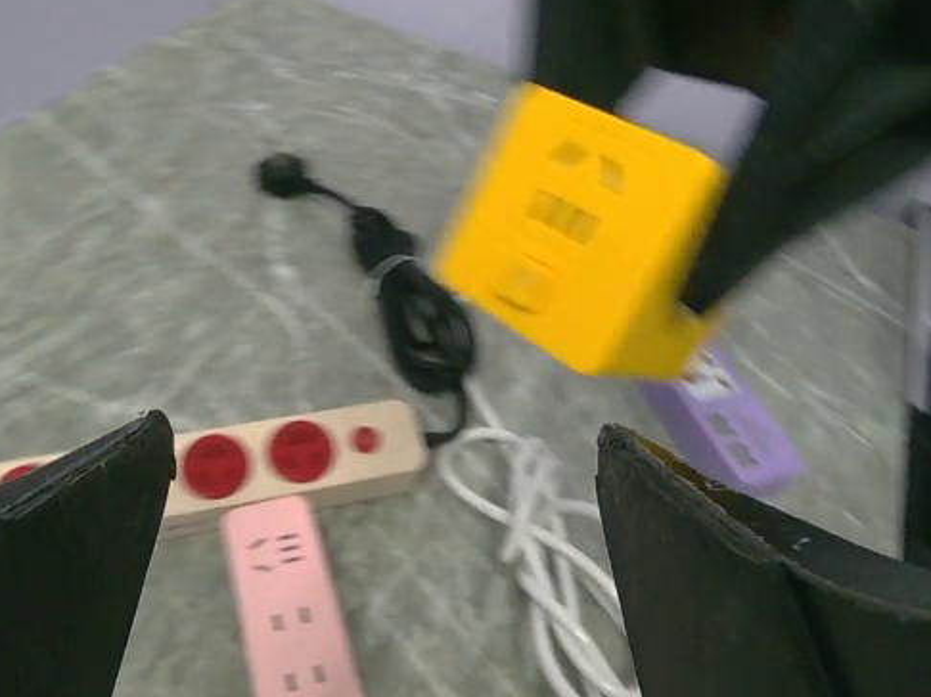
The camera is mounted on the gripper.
1. Estimate depth: the yellow plug at (573, 238).
A. 9 centimeters
B. 18 centimeters
C. 37 centimeters
D. 75 centimeters
B
2. What's the actual width across the yellow plug at (573, 238)?
A. 12 centimeters
B. 6 centimeters
C. 25 centimeters
B
